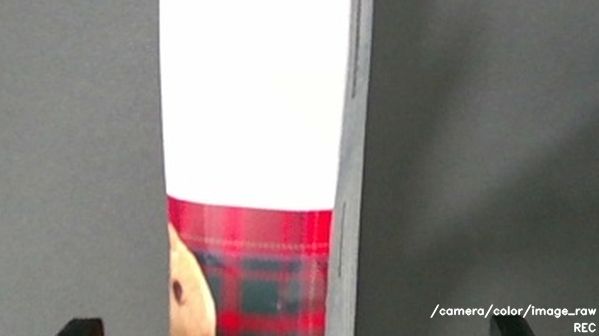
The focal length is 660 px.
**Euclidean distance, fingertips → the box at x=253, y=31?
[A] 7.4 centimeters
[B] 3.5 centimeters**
A

